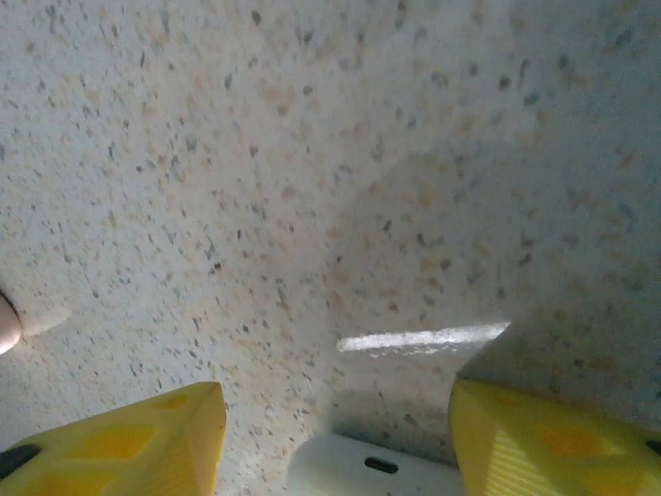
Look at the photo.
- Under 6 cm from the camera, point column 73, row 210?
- no
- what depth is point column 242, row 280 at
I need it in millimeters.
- Depth: 110 mm.
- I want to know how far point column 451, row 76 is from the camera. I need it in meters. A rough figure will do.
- Depth: 0.07 m.
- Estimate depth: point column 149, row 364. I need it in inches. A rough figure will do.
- Roughly 6 in from the viewpoint.
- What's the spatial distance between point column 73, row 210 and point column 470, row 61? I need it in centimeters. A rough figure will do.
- Straight line: 14 cm.
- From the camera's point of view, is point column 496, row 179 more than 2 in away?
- yes
